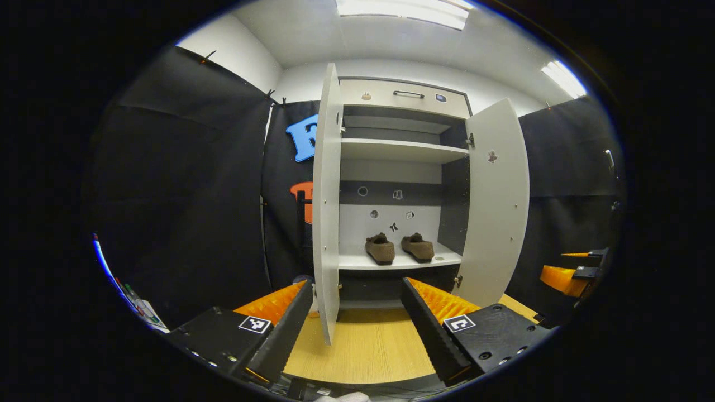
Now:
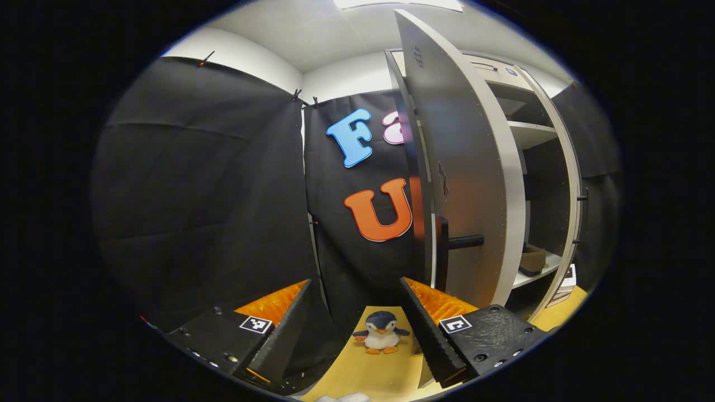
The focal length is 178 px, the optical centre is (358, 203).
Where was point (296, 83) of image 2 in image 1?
[273, 81]
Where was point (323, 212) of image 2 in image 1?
[272, 195]
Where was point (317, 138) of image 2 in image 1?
[278, 134]
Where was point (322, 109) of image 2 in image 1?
[287, 109]
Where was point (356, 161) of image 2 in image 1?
[305, 157]
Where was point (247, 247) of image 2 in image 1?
[210, 217]
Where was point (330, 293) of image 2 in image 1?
[271, 268]
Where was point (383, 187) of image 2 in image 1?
hidden
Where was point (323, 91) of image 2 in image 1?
[293, 92]
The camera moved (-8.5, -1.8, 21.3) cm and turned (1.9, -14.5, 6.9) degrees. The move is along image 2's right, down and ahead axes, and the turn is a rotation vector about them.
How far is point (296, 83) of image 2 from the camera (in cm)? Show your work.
Same point in image 1: (273, 81)
Lens distortion: too large to triangulate
Depth by eye ~ 99.3 cm
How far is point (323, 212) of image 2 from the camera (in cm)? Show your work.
Same point in image 1: (272, 195)
Lens distortion: too large to triangulate
Depth by eye ~ 96.0 cm
